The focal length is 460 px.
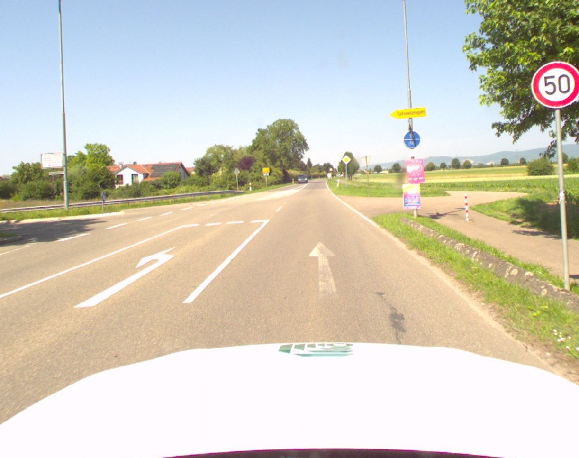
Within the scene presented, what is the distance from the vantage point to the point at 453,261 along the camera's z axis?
24.1ft

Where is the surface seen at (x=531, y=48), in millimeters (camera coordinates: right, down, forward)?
(5329, -3890, 9419)

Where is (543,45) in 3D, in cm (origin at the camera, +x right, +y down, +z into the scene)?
(546, -386, 916)

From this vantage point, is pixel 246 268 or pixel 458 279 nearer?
pixel 458 279

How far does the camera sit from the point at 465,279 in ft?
20.1

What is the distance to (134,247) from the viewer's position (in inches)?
443

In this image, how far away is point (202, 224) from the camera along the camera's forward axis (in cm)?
1588

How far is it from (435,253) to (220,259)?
3854 millimetres

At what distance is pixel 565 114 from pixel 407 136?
5742 mm

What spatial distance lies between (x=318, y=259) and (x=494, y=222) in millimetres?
10107

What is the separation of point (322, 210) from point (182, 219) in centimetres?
576

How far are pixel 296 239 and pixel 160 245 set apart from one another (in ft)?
10.7

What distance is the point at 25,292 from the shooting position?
703 cm

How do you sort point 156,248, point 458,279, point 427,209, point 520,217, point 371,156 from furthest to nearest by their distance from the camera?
point 371,156
point 427,209
point 520,217
point 156,248
point 458,279

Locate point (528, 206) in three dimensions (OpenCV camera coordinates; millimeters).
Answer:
(10158, -956, 19009)

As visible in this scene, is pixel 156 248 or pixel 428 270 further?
pixel 156 248

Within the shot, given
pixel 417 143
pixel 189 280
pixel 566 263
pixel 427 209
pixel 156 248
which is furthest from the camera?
pixel 427 209

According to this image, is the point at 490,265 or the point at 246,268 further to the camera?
the point at 246,268

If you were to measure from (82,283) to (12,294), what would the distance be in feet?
2.98

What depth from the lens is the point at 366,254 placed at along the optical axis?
851 centimetres

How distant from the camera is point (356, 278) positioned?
6655 mm

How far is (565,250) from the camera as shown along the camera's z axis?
396 inches

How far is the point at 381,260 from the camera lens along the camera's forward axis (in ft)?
25.8
